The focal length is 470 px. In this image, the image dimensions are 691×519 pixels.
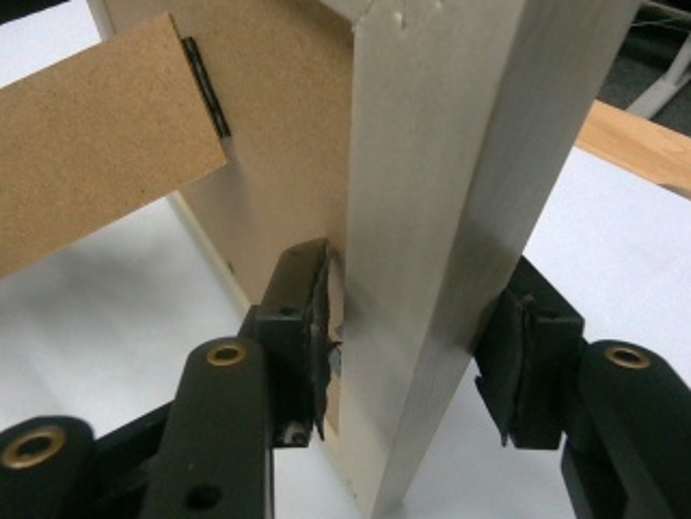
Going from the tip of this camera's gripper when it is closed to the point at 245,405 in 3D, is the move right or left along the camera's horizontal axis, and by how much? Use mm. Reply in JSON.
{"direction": "left", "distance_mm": 23}

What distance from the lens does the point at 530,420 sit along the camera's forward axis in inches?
3.05

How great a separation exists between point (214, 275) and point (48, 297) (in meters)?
0.089

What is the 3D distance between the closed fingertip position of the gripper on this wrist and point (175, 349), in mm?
157

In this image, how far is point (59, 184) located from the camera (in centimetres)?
17.0

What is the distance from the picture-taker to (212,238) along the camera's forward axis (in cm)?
25.2

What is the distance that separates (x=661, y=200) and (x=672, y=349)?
108mm

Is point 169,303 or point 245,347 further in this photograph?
point 169,303

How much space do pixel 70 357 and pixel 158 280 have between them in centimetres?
5.7

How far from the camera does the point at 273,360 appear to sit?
75mm

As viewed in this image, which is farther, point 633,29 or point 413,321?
point 633,29

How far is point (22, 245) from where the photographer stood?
0.176 metres

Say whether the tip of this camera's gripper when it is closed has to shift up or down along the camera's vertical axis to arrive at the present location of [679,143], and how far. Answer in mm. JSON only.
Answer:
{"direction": "up", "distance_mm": 94}

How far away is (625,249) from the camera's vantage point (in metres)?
0.265

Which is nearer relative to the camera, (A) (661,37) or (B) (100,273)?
(B) (100,273)

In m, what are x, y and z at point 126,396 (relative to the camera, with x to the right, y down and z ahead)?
(-0.102, 0.064, 0.218)

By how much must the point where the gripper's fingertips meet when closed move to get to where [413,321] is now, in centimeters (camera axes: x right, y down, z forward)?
(0.0, 0.3, -4.1)

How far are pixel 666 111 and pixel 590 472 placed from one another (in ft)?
5.338

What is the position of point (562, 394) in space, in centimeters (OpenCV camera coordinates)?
(3.5, 2.1, 7.4)

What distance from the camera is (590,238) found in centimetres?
27.1

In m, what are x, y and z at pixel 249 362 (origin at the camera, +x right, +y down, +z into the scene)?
(-0.014, 0.015, 0.068)

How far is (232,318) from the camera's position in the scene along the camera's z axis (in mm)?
243

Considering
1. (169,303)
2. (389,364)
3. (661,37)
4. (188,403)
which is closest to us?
(188,403)

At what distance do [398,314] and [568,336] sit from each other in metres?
0.027

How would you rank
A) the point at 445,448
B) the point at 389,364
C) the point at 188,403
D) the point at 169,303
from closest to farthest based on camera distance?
the point at 188,403 < the point at 389,364 < the point at 445,448 < the point at 169,303

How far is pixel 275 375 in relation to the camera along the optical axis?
0.249 ft

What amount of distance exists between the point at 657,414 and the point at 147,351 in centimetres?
22.3
